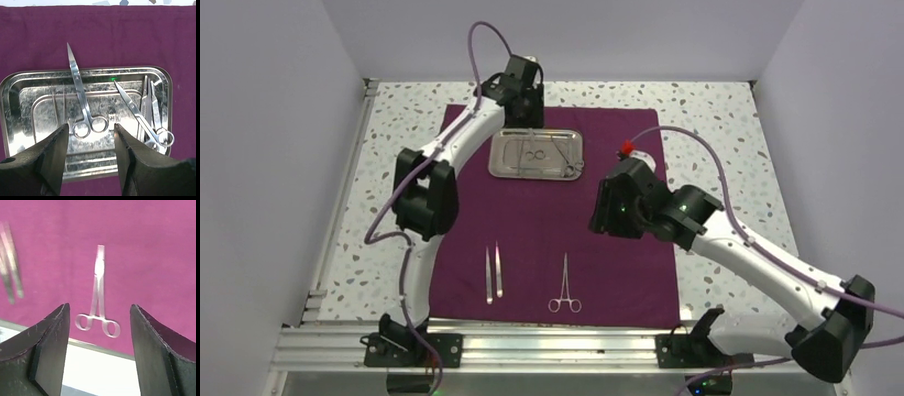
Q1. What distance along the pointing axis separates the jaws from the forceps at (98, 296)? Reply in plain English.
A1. Looks like 11.8 centimetres.

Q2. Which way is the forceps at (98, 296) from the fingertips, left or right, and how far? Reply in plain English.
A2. That's 0.3 centimetres to the left.

